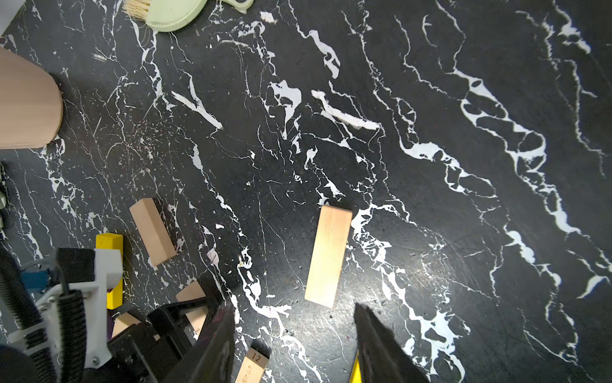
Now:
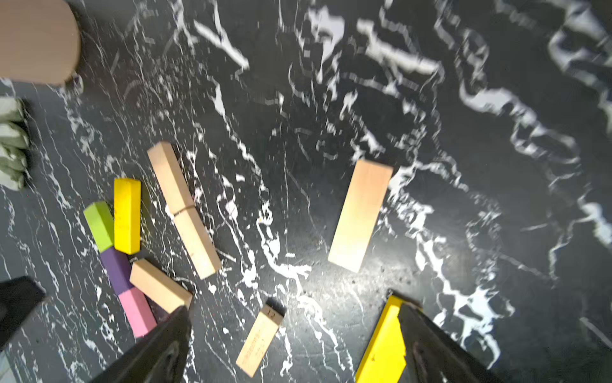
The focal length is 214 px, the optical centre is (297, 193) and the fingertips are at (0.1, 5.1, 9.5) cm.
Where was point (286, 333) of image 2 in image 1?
[273, 375]
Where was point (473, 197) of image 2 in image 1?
[423, 231]
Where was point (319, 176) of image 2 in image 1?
[291, 220]
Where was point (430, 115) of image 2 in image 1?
[378, 163]
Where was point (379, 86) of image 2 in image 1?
[334, 142]
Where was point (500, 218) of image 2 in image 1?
[446, 248]
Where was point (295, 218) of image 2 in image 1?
[273, 260]
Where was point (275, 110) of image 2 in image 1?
[248, 164]
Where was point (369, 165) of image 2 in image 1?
[332, 210]
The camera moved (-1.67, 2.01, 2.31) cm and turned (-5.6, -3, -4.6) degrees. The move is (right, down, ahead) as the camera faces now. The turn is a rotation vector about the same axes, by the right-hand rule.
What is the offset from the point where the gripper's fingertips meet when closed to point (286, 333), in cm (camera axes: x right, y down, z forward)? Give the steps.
In image 1: (273, 375)
Lens distortion: small
Without the rotation = (273, 375) rotated by (5.6, 3, 4.6) degrees = (273, 339)
Shift in x = 273 - 286 = -13 px
Pixels from centre = 273 - 297 = -24 px
Depth = (focal length * move right - pixels from centre * move ahead) / shift = (214 * (-1.67) - (-24) * 2.31) / (-13) = (-357.38 - (-55.44)) / (-13) = -301.94 / (-13) = 23.2 cm
Right of the camera ≈ -1.1 cm
Down from the camera ≈ 14.1 cm
Offset = (right, down, depth) - fingertips = (-1.1, 14.1, 23.2) - (0.1, 5.1, 9.5) = (-1.2, 9.0, 13.7) cm
Between the fingers? no
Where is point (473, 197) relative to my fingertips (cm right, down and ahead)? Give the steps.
In image 1: (423, 231)
Lens distortion: small
Without the rotation = (423, 231) rotated by (5.6, 3, 4.6) degrees = (434, 221)
Shift in x = 434 - 473 = -39 px
Pixels from centre = 434 - 297 = 137 px
Depth = (focal length * move right - pixels from centre * move ahead) / shift = (214 * (-1.67) - 137 * 2.31) / (-39) = (-357.38 - 316.47) / (-39) = -673.85 / (-39) = 17.3 cm
Right of the camera = (x - centre x) * depth / focal length = (473 - 297) * 17.3 / 214 = 14.2 cm
Down from the camera = (y - centre y) * depth / focal length = (197 - 193) * 17.3 / 214 = 0.3 cm
Offset = (right, down, depth) - fingertips = (14.2, 0.3, 17.3) - (0.1, 5.1, 9.5) = (14.1, -4.8, 7.8) cm
Between the fingers? no
